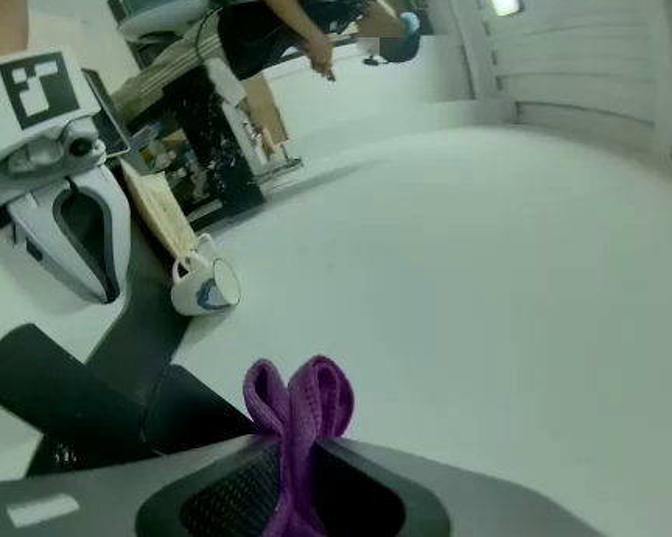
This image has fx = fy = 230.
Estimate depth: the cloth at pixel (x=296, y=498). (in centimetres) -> 7.4
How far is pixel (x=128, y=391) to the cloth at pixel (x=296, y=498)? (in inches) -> 9.6
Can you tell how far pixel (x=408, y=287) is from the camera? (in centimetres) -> 28.3
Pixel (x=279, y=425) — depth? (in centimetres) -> 9.4
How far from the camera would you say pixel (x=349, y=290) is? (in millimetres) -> 306
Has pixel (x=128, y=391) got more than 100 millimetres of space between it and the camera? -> Yep
